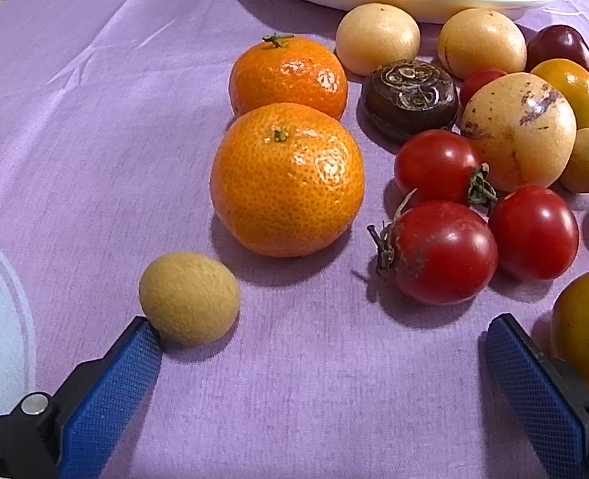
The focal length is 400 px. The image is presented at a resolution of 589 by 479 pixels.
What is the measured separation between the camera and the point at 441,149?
0.12 metres

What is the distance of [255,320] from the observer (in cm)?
12.3

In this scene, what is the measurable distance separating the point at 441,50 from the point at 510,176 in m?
0.09

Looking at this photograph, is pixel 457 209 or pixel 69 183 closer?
pixel 457 209

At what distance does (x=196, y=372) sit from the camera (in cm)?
11.5

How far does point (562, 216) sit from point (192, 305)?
111 millimetres

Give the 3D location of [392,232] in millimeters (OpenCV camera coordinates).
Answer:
(28, -2, 111)

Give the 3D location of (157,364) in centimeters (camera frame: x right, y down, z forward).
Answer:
(-4.2, 3.9, 11.4)

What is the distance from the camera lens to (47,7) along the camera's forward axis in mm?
297

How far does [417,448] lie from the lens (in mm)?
98

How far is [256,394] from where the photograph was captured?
4.37 inches

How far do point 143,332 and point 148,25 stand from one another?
0.731 ft

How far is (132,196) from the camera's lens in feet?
0.50

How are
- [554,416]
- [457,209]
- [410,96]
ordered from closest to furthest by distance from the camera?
[554,416], [457,209], [410,96]

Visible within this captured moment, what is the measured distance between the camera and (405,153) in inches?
4.94

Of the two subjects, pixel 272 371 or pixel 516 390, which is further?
pixel 272 371

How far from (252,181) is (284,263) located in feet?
0.12

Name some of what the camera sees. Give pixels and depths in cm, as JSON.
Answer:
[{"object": "small tan longan", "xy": [190, 297], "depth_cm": 10.2}, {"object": "purple tablecloth", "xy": [76, 153], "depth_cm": 17.0}]
